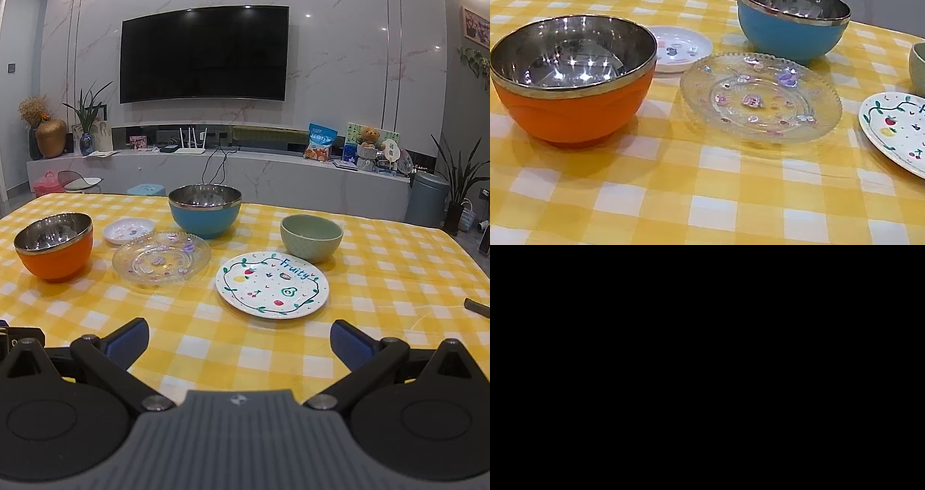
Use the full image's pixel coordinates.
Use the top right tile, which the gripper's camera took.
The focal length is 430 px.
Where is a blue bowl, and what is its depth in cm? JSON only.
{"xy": [793, 20], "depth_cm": 40.0}
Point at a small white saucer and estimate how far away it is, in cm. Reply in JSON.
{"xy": [680, 48], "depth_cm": 45.2}
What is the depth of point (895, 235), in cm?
28.6
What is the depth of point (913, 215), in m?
0.305
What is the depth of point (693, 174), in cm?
30.7
